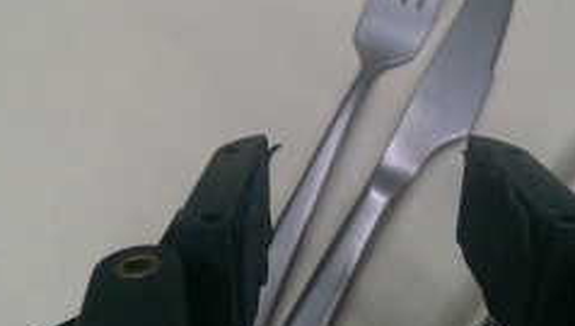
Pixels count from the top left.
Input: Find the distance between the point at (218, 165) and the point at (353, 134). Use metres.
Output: roughly 0.079 m
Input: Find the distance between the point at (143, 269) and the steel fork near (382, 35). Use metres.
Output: roughly 0.131 m
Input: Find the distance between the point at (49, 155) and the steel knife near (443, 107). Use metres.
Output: roughly 0.125 m
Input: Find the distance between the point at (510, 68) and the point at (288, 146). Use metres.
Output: roughly 0.078 m
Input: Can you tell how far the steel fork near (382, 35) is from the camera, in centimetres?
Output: Depth: 17.7 cm.
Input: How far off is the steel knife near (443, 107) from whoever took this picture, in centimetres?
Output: 16.3 cm, roughly.
